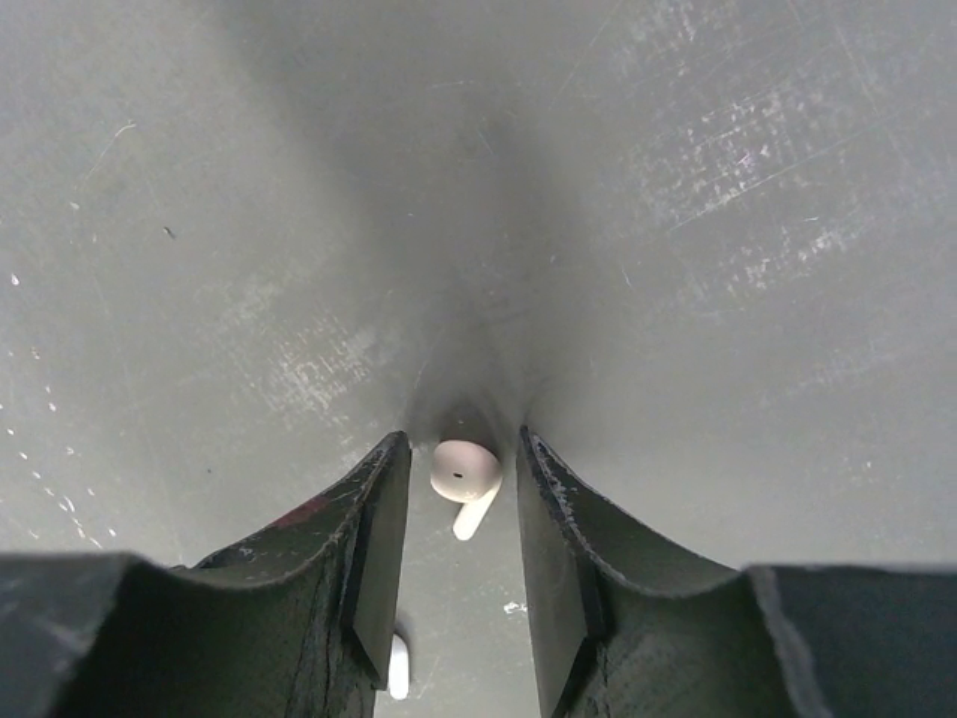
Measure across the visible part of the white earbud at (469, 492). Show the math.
Actual span ~ 1.8 cm
Edges: (433, 472), (491, 504)
Span in pixels = sqrt((491 - 433)**2 + (504 - 472)**2) = 66 px
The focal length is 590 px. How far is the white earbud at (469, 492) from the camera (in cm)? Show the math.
Depth = focal length * actual span / span in pixels = 590 * 1.8 / 66 = 16.1 cm
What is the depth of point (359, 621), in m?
0.079
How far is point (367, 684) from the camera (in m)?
0.092
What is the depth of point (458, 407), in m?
0.149
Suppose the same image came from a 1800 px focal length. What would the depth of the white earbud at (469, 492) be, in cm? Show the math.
Depth = focal length * actual span / span in pixels = 1800 * 1.8 / 66 = 49.1 cm
